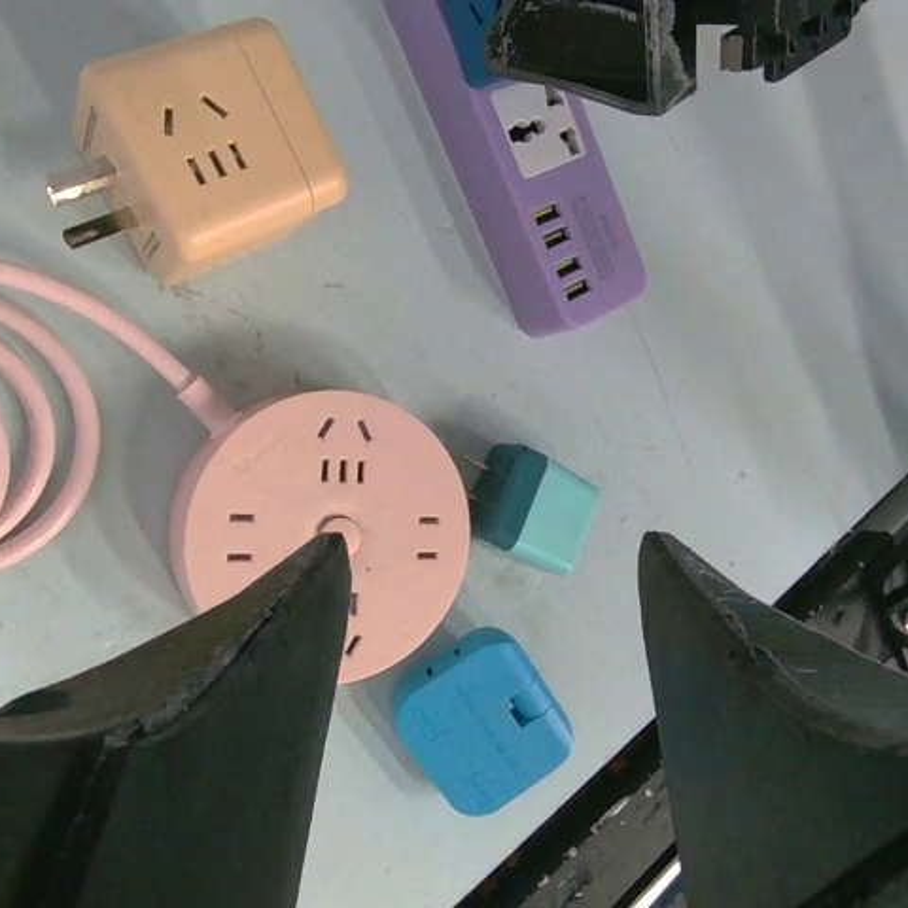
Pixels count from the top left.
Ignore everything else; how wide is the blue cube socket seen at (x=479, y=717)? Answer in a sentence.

The breadth of the blue cube socket seen at (x=479, y=717) is about 56 mm.

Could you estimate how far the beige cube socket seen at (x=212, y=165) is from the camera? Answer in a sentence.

The beige cube socket seen at (x=212, y=165) appears at a camera distance of 226 mm.

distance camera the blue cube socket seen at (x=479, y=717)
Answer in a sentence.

From the lens, the blue cube socket seen at (x=479, y=717) is about 311 mm away.

